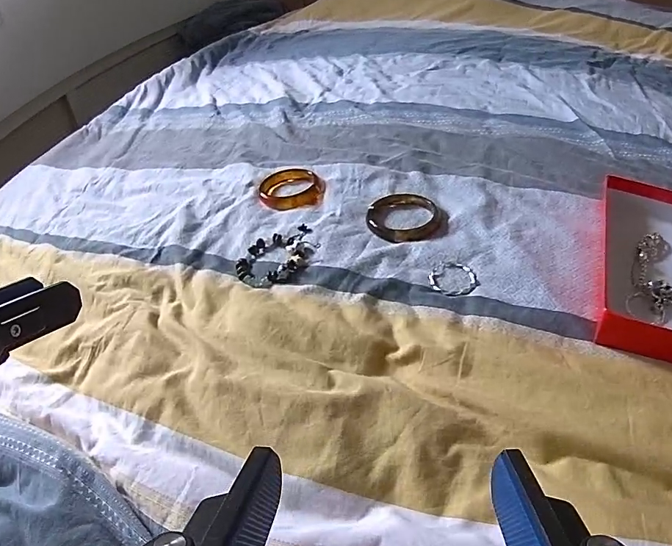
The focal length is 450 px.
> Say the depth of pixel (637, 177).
46.6 cm.
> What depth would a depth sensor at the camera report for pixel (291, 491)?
26.1 cm.
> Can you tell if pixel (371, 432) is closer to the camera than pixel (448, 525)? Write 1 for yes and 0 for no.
0
